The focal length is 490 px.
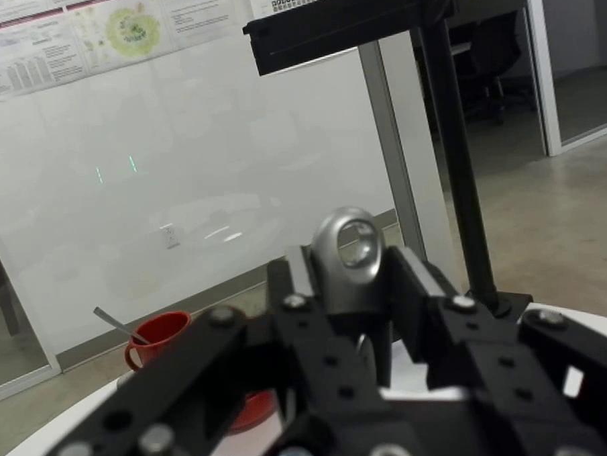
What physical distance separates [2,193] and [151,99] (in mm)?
861

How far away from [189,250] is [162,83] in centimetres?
90.9

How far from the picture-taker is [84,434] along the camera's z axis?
3.22 inches

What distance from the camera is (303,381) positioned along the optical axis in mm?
96

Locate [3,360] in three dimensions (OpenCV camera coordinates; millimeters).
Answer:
(-1571, 694, 2451)

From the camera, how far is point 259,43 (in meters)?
0.737

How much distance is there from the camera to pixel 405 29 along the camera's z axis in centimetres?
58.9

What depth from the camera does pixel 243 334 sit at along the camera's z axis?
114 millimetres

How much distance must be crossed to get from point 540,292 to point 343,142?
52.42 inches

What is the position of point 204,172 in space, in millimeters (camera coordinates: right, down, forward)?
(-548, -303, 2668)

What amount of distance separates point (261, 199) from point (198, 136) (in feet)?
1.680

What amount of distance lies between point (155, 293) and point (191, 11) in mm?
1515

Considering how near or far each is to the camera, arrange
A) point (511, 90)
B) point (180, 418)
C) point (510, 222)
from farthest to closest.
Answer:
point (511, 90) → point (510, 222) → point (180, 418)

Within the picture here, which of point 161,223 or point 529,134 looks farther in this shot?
point 529,134

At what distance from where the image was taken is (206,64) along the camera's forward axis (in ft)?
8.375

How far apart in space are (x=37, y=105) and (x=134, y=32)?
587 millimetres

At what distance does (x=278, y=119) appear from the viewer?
2.793 m

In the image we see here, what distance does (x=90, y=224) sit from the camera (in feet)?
8.066

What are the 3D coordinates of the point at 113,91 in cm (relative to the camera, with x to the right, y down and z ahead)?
(-95.1, -68.1, 237.6)

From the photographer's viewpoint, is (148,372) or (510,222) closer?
(148,372)

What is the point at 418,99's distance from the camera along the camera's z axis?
961mm

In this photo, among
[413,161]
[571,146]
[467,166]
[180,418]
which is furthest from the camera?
[571,146]

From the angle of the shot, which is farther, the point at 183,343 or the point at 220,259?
the point at 220,259
